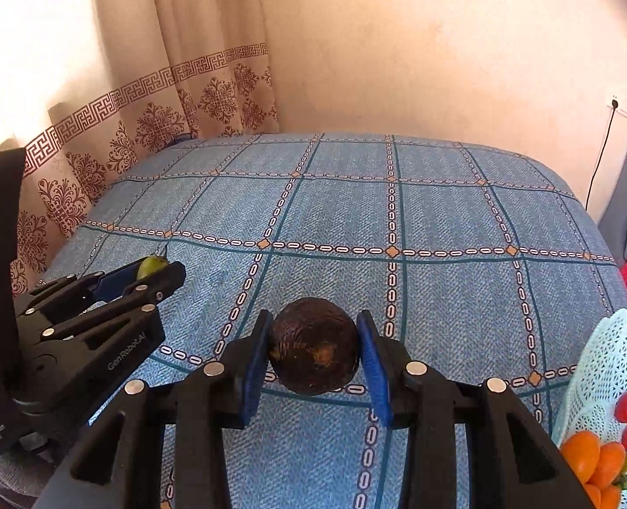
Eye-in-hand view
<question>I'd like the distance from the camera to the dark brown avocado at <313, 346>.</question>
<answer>About 3.9 inches.</answer>
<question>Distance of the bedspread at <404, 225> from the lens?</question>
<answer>About 10.5 inches.</answer>
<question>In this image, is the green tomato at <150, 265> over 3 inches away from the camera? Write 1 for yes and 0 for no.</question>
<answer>1</answer>
